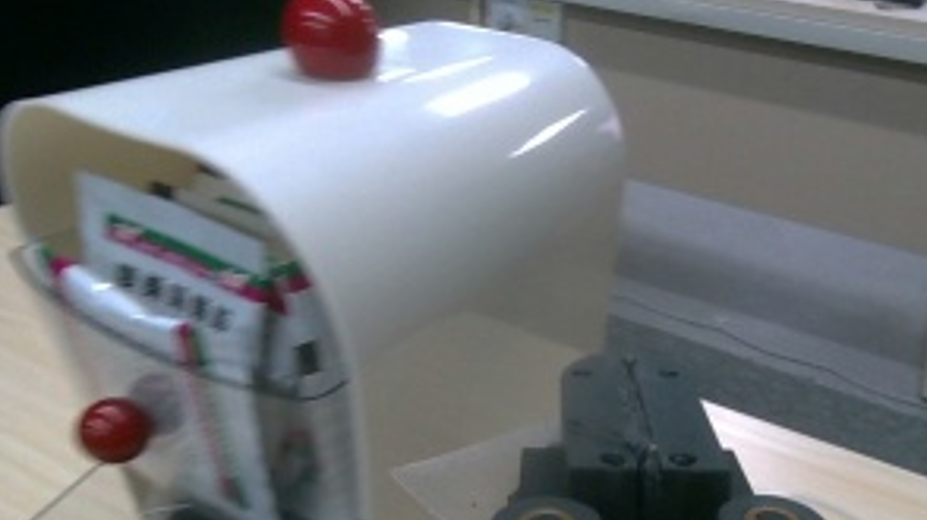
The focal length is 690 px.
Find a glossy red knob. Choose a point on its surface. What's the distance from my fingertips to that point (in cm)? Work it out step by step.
Where the fingertips would meet: at (608, 402), depth: about 11.2 cm
Glossy red knob: at (329, 26), depth: about 18.0 cm
Ahead = object depth - fingertip depth = 18.0 - 11.2 = 6.8 cm
Right of the fingertips: about -6.8 cm
Down from the fingertips: about -9.5 cm
Straight-line distance = sqrt(ahead^2 + right^2 + down^2) = sqrt(6.8^2 + (-6.8)^2 + (-9.5)^2) = 13.5 cm
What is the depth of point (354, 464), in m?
0.178
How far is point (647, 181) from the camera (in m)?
1.575
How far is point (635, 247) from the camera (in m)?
2.032
